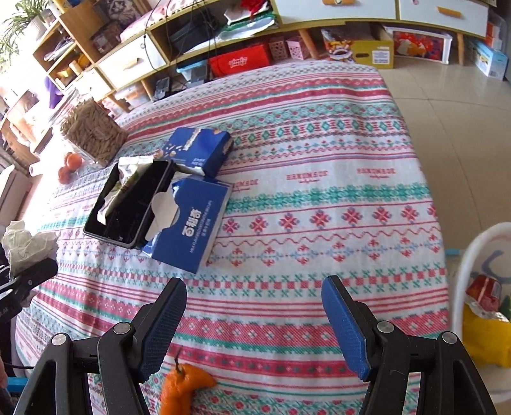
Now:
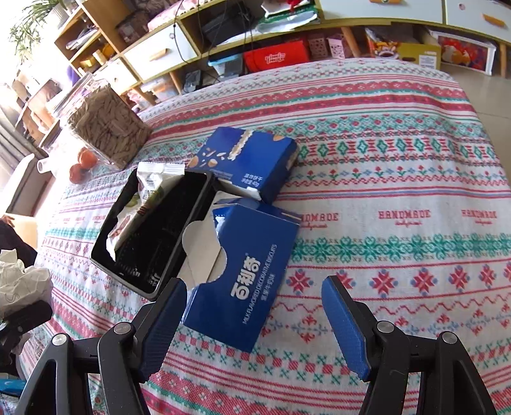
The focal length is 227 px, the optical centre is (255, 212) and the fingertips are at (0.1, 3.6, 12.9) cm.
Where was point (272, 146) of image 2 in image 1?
[213, 137]
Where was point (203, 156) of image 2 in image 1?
[166, 150]
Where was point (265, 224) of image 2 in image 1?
[205, 189]
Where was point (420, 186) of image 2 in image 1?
[321, 155]
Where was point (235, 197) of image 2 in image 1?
[187, 175]
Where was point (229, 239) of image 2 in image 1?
[182, 199]
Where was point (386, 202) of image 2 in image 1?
[293, 168]
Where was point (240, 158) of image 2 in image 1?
[192, 148]
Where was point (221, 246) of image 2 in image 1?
[177, 205]
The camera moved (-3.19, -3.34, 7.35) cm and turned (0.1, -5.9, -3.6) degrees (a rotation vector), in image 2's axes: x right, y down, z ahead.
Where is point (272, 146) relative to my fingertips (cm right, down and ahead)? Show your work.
In image 1: (213, 137)
Lens distortion: too large to triangulate
Depth by eye ≈ 18.0 cm
Right of the camera ≈ 1.4 cm
Down from the camera ≈ -5.5 cm
From the fingertips = (right, down, depth) - fingertips = (1.4, -5.5, 18.0) - (0.1, 3.6, 12.9) = (1.3, -9.1, 5.1) cm
Between the fingers? no
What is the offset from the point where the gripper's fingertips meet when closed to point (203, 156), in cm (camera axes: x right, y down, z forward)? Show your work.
In image 1: (166, 150)
Lens distortion: small
Without the rotation = (166, 150) rotated by (-0.1, 5.9, 3.6) degrees = (196, 148)
Parallax in y = 148 - 156 = -8 px, too small to triangulate
Depth by eye ≈ 20.6 cm
Right of the camera ≈ -5.0 cm
Down from the camera ≈ -5.3 cm
From the fingertips = (right, down, depth) - fingertips = (-5.0, -5.3, 20.6) - (0.1, 3.6, 12.9) = (-5.1, -8.9, 7.7) cm
Between the fingers? no
